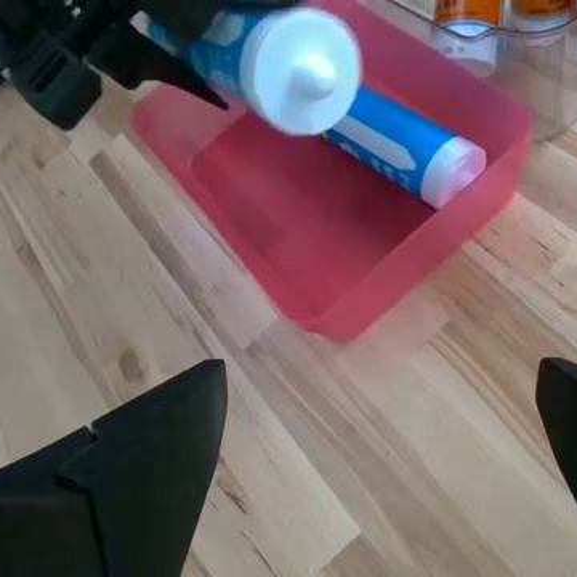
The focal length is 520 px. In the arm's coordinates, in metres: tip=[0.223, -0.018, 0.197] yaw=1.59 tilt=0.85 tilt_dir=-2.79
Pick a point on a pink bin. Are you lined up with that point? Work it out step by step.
Pink bin: pixel (335, 238)
Spot straight below the gripper: (495, 472)
Gap right in the picture ~ -0.096 m
Gap up in the picture ~ 0.167 m
Picture right, in the arm's axes = (cos(yaw), sin(yaw)) = (cos(1.59), sin(1.59)) = (-0.019, 1.000)
Picture up, in the arm's axes = (-sin(yaw), cos(yaw)) = (-1.000, -0.019)
Move = gap right * picture right + gap up * picture up = -0.096 * (-0.019, 1.000) + 0.167 * (-1.000, -0.019) = (-0.165, -0.099) m
New position = tip + move = (0.223, -0.018) + (-0.165, -0.099) = (0.058, -0.117) m
Distance to move = sqrt((-0.165)**2 + (-0.099)**2) = 0.192 m
Lined up (within 0.02 m)? 0.192 >= 0.02, so no
